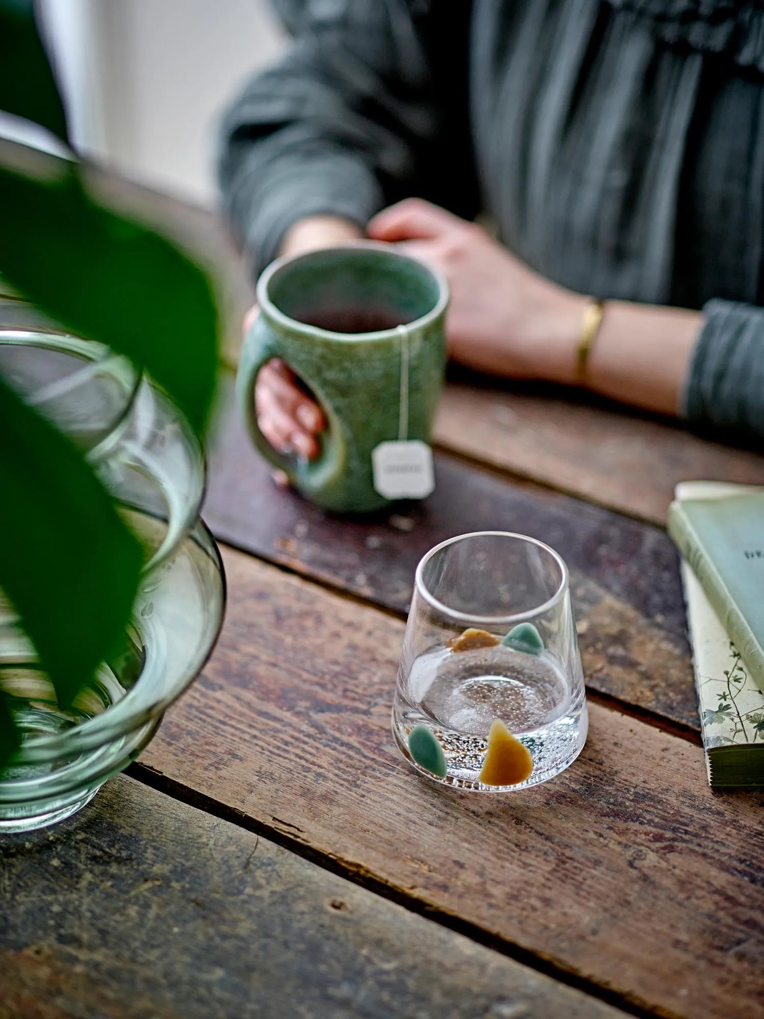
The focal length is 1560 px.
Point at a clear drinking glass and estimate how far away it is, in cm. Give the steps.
Location: (490, 665)
Edges: (488, 789), (492, 531)
Size in pixels = sqrt((492 - 488)**2 + (789 - 531)**2) = 258 px
Physical size ~ 10.5 cm
Distance = focal length * physical size / size in pixels = 1560 * 10.5 / 258 = 63.5 cm
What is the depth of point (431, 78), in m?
0.98
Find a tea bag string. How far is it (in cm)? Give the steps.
Location: (403, 385)
Edges: (402, 441), (403, 325)
Size in pixels = sqrt((403 - 402)**2 + (441 - 325)**2) = 116 px
Physical size ~ 5.4 cm
Distance = focal length * physical size / size in pixels = 1560 * 5.4 / 116 = 72.6 cm
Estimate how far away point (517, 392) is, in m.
0.85
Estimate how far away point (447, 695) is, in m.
0.64
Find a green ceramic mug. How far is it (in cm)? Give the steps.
Location: (350, 359)
Edges: (338, 510), (359, 243)
Size in pixels = sqrt((359 - 338)**2 + (510 - 243)**2) = 268 px
Physical size ~ 12.6 cm
Distance = focal length * physical size / size in pixels = 1560 * 12.6 / 268 = 73.3 cm
